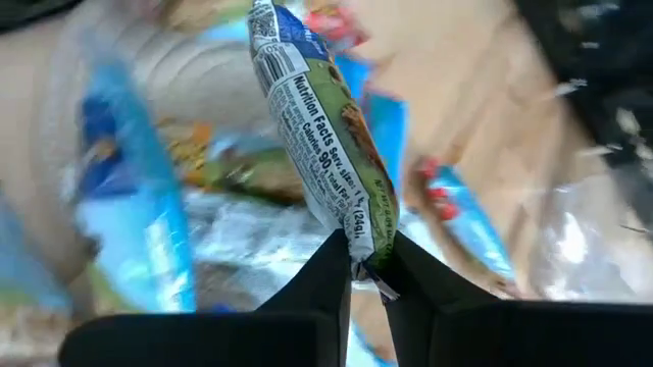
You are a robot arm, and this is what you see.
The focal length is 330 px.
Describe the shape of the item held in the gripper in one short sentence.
It is long and narrow, like a bar.

Nearer to camera: the spot at (172,328), or the spot at (321,143)?
The spot at (172,328)

distance from camera to the spot at (356,224)?
0.094 m

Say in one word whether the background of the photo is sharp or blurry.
Blurry

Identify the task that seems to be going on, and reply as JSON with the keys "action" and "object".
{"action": "picking up", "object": "wrapped snack bar"}

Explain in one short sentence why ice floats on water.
Ice floats because it is less dense than liquid water.

